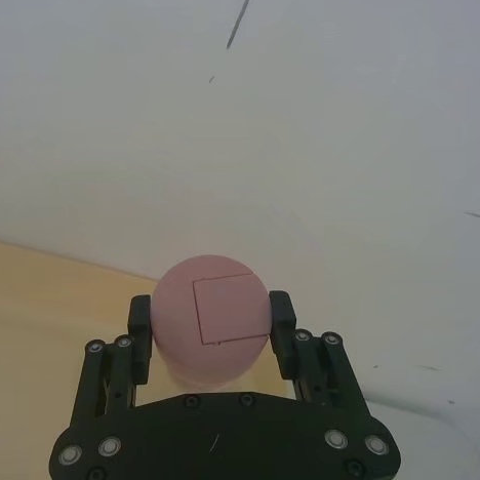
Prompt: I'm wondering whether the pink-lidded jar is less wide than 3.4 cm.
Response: no

